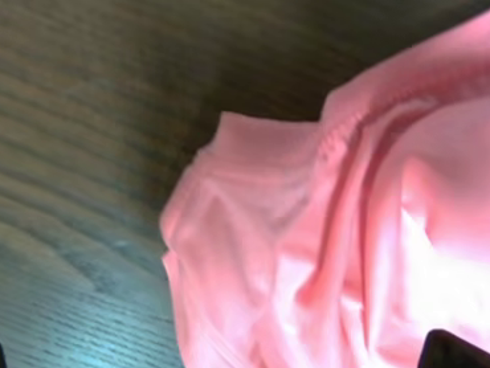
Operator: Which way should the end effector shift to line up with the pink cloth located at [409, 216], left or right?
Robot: Going by the photo, right.
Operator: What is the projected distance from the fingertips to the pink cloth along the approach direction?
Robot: 8.9 cm in the pointing direction.
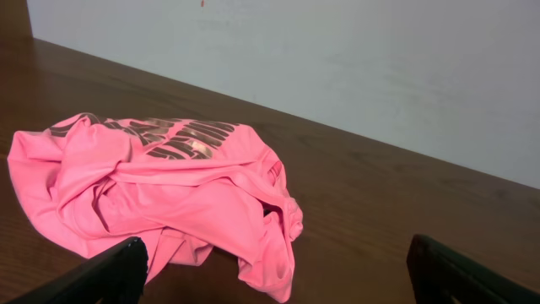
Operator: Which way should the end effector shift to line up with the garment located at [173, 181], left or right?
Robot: Going by the photo, left.
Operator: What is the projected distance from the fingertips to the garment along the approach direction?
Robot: 18.4 cm in the pointing direction.
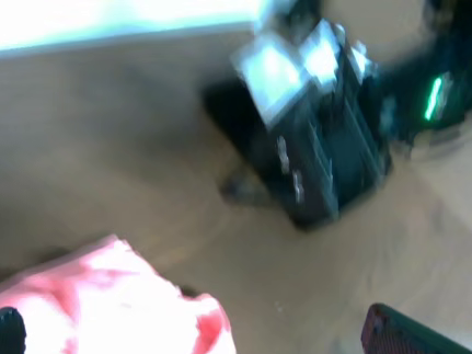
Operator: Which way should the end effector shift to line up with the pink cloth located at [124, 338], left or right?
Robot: Going by the photo, left.
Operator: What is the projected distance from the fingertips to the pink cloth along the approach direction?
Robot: 15.2 cm in the pointing direction.
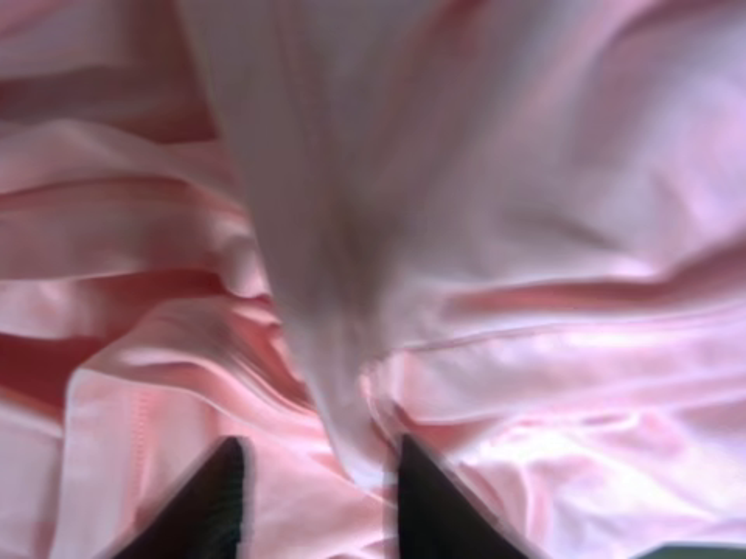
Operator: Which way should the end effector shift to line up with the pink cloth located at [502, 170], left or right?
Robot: Going by the photo, right.
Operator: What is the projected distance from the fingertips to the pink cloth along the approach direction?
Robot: 3.1 cm in the pointing direction.
